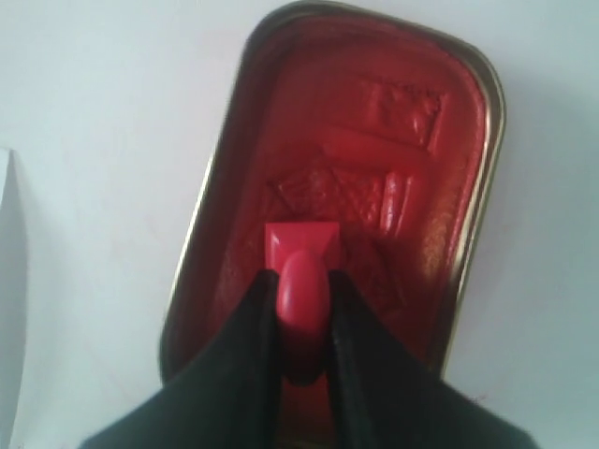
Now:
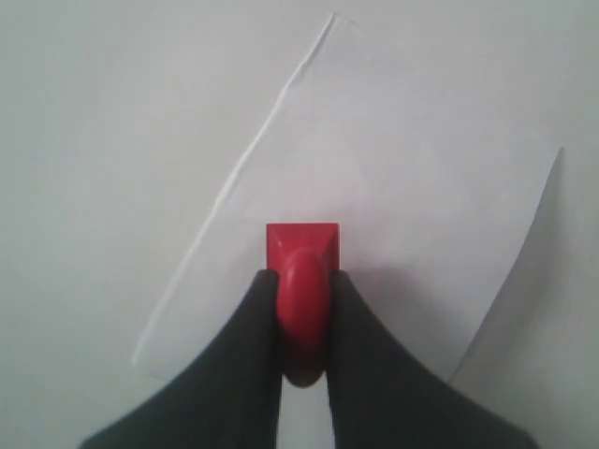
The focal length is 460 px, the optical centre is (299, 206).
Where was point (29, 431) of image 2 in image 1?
out of view
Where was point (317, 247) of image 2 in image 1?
moved
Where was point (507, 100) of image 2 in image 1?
out of view
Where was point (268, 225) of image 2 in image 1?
moved
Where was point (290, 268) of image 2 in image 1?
moved
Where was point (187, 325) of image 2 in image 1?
out of view
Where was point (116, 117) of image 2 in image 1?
out of view
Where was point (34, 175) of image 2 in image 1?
out of view
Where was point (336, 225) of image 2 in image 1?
moved
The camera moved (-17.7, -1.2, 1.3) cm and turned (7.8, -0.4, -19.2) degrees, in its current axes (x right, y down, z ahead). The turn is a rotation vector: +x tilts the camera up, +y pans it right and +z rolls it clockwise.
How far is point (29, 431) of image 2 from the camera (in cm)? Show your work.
Same point in image 1: out of view, so can't triangulate
Depth ≈ 16.5 cm
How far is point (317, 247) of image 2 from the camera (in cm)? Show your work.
Same point in image 1: it moved, so can't triangulate
Depth ≈ 11.7 cm
